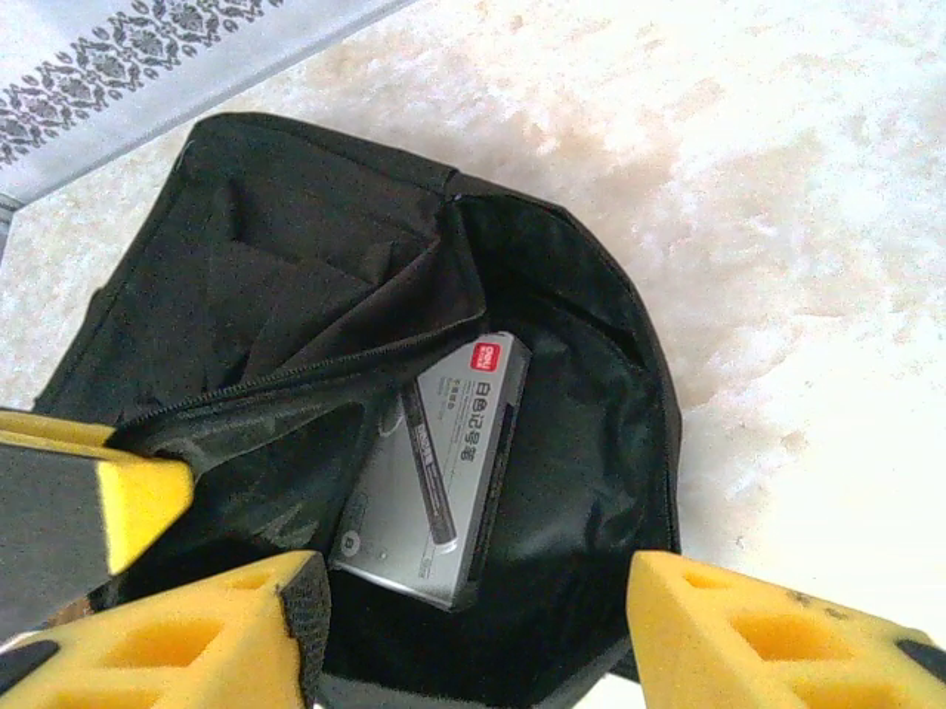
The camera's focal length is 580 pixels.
To come in line with the gripper, the black pen near (429, 458) has to travel across the image to the right.
From the camera's view, the hand is located, with respect to the grey box near (444, 502), on the right.
To come in line with the gripper, the bag near (591, 443) has to travel across the image to the left.
